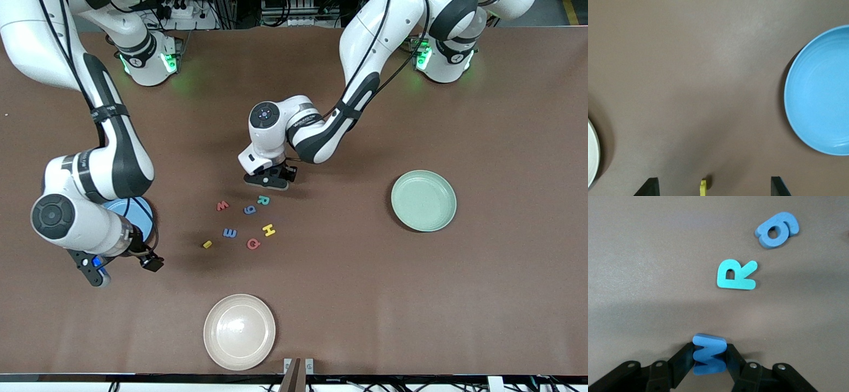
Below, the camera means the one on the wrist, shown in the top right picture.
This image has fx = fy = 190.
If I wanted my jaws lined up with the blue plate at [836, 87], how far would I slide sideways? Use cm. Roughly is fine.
right: 19 cm

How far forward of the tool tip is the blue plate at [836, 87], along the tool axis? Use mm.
151 mm

